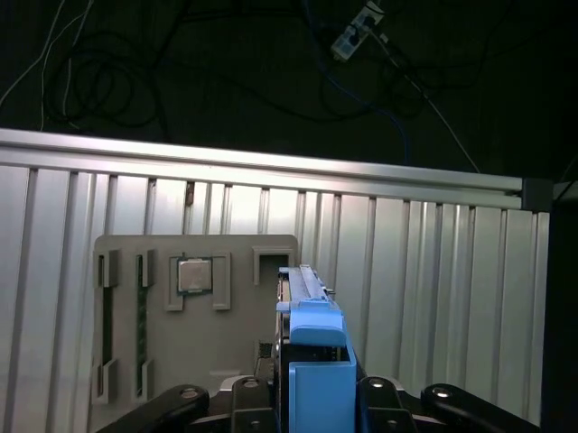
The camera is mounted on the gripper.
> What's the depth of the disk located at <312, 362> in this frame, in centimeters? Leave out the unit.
11.5
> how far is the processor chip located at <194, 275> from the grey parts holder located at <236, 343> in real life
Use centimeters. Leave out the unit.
8.2
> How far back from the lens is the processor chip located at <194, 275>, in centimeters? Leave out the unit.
35.6
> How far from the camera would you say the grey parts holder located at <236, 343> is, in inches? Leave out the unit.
14.4
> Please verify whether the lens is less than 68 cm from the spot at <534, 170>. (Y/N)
N
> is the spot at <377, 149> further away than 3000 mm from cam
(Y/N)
N
